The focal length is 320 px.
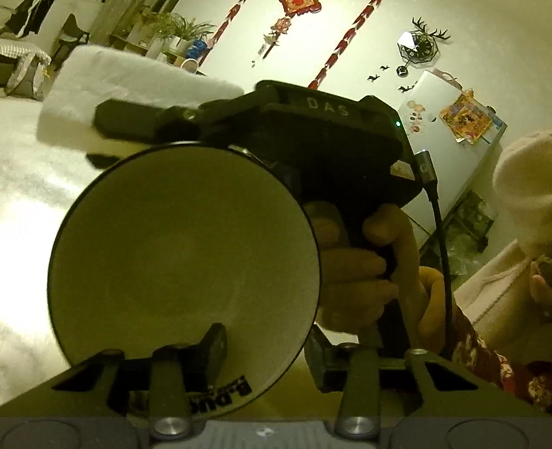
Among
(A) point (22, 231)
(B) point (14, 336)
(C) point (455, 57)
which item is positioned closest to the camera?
(B) point (14, 336)

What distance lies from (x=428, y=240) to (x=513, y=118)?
1.199 m

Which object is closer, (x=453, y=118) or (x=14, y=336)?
(x=14, y=336)

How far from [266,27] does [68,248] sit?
10.906ft

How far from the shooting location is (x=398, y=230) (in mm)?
201

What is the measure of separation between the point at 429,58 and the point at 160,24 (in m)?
2.970

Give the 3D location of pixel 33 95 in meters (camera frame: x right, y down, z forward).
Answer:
(-1.999, -1.156, 1.947)

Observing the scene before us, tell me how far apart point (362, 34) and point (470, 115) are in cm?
134.1

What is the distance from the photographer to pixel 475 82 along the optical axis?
6.081 feet

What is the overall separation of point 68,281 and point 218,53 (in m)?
3.533

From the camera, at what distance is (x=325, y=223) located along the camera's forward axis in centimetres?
18.9

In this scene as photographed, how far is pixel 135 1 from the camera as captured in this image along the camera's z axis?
10.759 ft

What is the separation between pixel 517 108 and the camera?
1683 mm

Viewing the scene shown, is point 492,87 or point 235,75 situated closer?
point 492,87

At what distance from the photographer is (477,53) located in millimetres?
1815

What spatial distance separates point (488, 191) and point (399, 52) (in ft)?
4.212

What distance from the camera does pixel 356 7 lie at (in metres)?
2.300

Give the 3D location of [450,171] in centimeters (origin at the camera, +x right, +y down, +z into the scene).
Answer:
(95.6, -31.0, 155.9)

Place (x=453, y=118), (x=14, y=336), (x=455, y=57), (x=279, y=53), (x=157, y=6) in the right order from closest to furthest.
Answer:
(x=14, y=336)
(x=453, y=118)
(x=455, y=57)
(x=279, y=53)
(x=157, y=6)

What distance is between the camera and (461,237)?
1.775 meters

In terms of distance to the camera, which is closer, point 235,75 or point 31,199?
point 31,199

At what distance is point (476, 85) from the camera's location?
6.069ft

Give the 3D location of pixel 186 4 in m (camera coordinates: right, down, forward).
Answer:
(-1.093, -2.853, 3.278)
